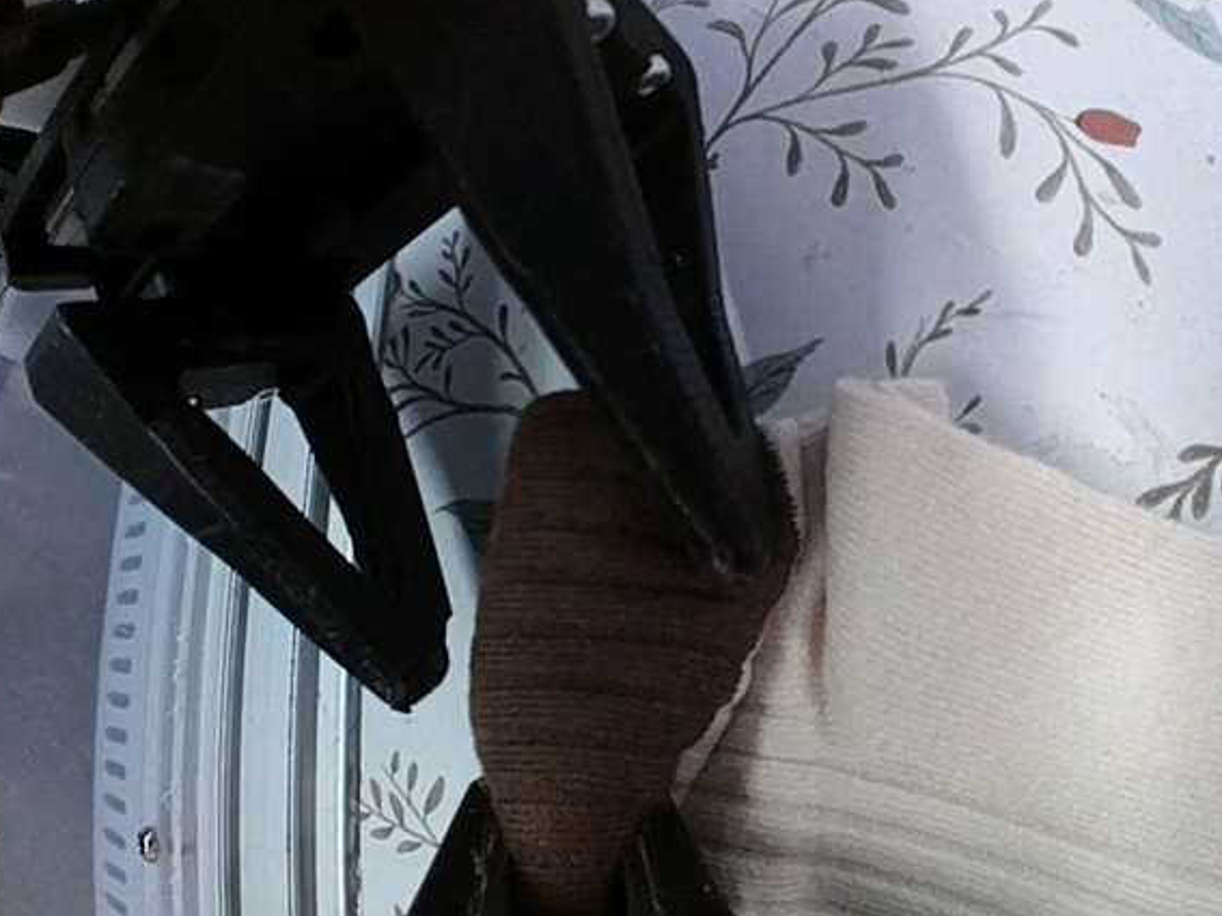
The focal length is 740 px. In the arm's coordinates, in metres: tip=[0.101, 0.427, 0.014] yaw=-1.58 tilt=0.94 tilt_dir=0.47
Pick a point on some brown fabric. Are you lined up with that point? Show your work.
Brown fabric: pixel (611, 649)
Spot straight below the gripper: (569, 806)
Gap right in the image ~ 0.016 m
Gap up in the image ~ 0.021 m
Image right, in the arm's axes = (cos(yaw), sin(yaw)) = (cos(-1.58), sin(-1.58)) = (-0.009, -1.000)
Image up, in the arm's axes = (-sin(yaw), cos(yaw)) = (1.000, -0.009)
Move = gap right * image right + gap up * image up = 0.016 * (-0.009, -1.000) + 0.021 * (1.000, -0.009) = (0.021, -0.016) m
Target = tip + move = (0.101, 0.427) + (0.021, -0.016) = (0.122, 0.411) m
Length of the move = sqrt(0.021**2 + (-0.016)**2) = 0.026 m
Lined up (within 0.02 m)? 0.026 >= 0.02, so no
